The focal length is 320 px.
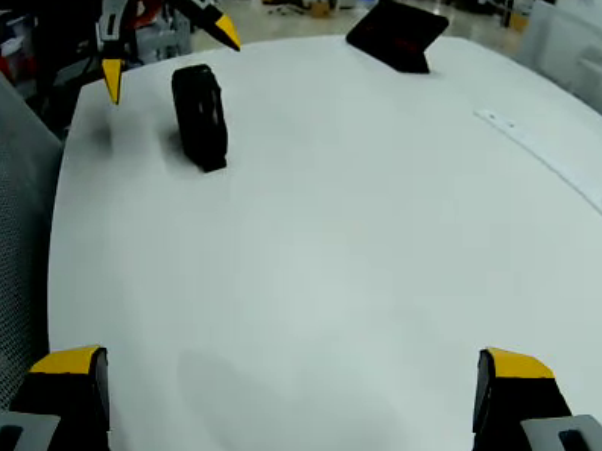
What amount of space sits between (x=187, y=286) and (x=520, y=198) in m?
0.322

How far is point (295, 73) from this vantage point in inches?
17.63

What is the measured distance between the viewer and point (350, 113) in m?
0.371

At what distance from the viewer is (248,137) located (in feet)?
1.082

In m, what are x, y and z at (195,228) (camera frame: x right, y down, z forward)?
(-0.083, 0.003, 0.245)

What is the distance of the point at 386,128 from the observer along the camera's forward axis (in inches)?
13.82

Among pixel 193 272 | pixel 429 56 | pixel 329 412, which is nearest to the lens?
pixel 329 412

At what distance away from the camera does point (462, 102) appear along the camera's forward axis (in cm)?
41.4

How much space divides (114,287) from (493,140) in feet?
1.426

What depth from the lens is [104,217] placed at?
9.72 inches

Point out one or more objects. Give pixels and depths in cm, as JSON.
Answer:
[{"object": "tape measure", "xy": [201, 116], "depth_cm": 28.8}]

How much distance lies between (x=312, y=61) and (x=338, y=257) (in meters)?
0.387

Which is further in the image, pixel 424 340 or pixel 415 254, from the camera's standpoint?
pixel 415 254

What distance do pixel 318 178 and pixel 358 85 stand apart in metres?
0.218

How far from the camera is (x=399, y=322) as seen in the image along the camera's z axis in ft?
0.651

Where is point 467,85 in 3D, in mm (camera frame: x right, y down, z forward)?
(289, -232, 462)

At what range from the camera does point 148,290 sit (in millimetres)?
205
